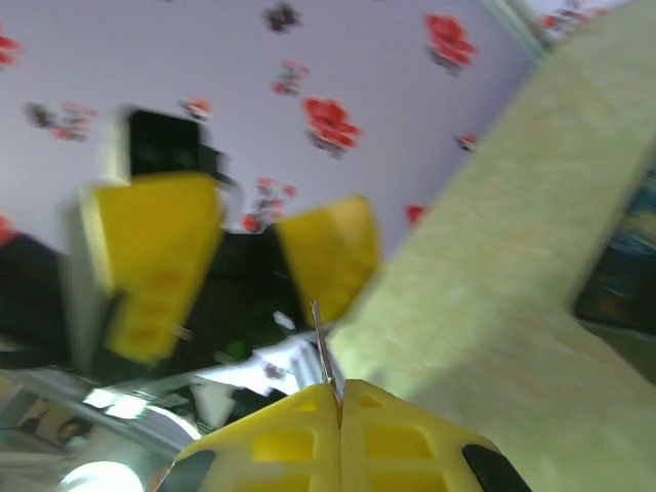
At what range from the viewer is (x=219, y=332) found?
0.18 meters

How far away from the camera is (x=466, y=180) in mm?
656

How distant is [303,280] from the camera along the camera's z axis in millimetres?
188

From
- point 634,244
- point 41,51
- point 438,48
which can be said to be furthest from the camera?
point 438,48

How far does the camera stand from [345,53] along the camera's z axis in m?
0.71

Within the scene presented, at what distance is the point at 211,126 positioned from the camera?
0.68 m

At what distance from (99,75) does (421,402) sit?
67.9cm

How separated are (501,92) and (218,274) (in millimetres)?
782

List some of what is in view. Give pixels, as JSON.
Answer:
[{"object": "key", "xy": [321, 338]}]

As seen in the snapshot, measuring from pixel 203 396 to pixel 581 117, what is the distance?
56.5 cm

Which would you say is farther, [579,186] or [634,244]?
[579,186]

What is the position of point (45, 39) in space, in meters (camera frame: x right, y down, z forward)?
(-0.444, -0.322, 0.615)

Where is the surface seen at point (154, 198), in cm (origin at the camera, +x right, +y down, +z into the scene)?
(-4.9, -1.3, 10.9)

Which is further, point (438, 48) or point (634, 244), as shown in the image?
point (438, 48)

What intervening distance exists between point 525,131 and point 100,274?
0.63 metres

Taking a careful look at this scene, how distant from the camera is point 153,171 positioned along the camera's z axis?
0.19 m

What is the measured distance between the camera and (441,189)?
788mm

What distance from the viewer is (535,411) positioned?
0.32 meters
